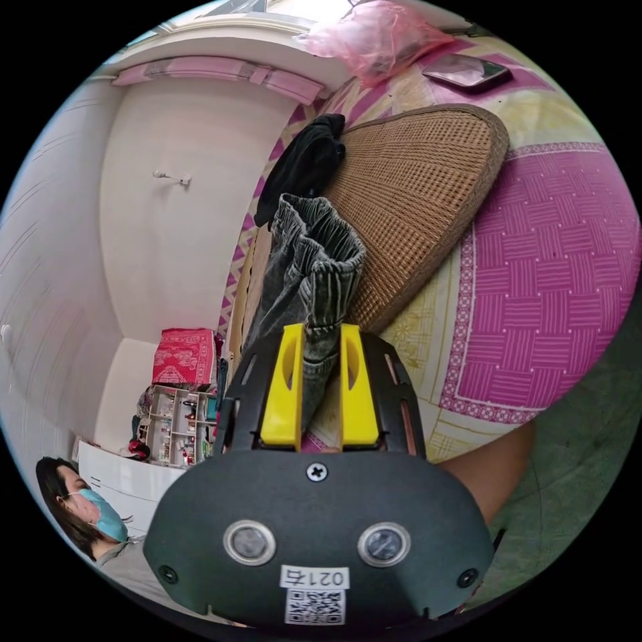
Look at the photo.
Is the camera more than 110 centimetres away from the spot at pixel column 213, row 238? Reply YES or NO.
YES

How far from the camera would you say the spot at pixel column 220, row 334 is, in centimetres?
That's 321.5 centimetres.

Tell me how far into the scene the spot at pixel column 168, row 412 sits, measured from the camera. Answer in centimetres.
I'd estimate 241.7 centimetres.

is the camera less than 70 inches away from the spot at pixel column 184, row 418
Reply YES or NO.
NO

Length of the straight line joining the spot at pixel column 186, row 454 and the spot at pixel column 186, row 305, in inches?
Roughly 96.8 inches in a straight line.

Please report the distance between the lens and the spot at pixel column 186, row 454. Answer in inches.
The camera is 88.0 inches from the spot at pixel column 186, row 454.

